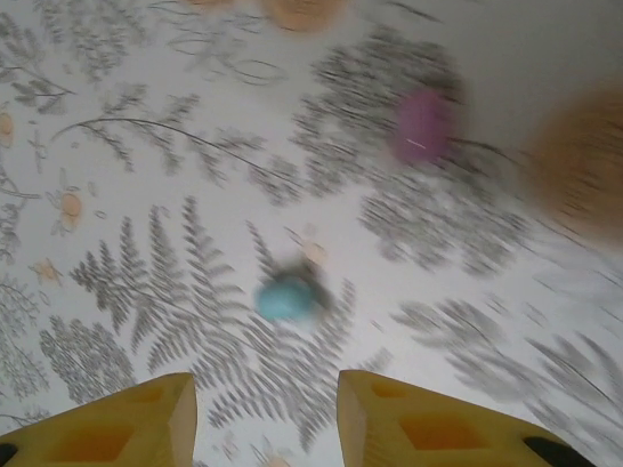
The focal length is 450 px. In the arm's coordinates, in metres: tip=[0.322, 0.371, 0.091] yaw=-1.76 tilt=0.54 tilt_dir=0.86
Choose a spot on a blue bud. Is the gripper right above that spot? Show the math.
Blue bud: pixel (286, 294)
Where the gripper would land: (359, 288)
Offset right in the picture ≈ -0.025 m
Offset up in the picture ≈ -0.004 m
Picture right, in the arm's axes = (cos(yaw), sin(yaw)) = (cos(-1.76), sin(-1.76)) = (-0.188, -0.982)
Picture up, in the arm's axes = (-sin(yaw), cos(yaw)) = (0.982, -0.188)
Move = offset right × picture right + offset up × picture up = -0.025 × (-0.188, -0.982) + (-0.004) × (0.982, -0.188) = (0.001, 0.025) m
Goal = tip + move = (0.322, 0.371) + (0.001, 0.025) = (0.323, 0.396) m
Distance to move = √(0.001² + 0.025²) = 0.025 m
Lined up (within 0.02 m)? 0.025 ≥ 0.02, so no
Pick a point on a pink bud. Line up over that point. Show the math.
Pink bud: pixel (420, 125)
Where the gripper would land: (359, 288)
Offset right in the picture ≈ 0.020 m
Offset up in the picture ≈ 0.056 m
Picture right, in the arm's axes = (cos(yaw), sin(yaw)) = (cos(-1.76), sin(-1.76)) = (-0.188, -0.982)
Picture up, in the arm's axes = (-sin(yaw), cos(yaw)) = (0.982, -0.188)
Move = offset right × picture right + offset up × picture up = 0.020 × (-0.188, -0.982) + 0.056 × (0.982, -0.188) = (0.051, -0.030) m
Goal = tip + move = (0.322, 0.371) + (0.051, -0.030) = (0.373, 0.341) m
Distance to move = √(0.051² + (-0.030)²) = 0.059 m
Lined up to begin with (within 0.02 m)? 0.059 ≥ 0.02, so no
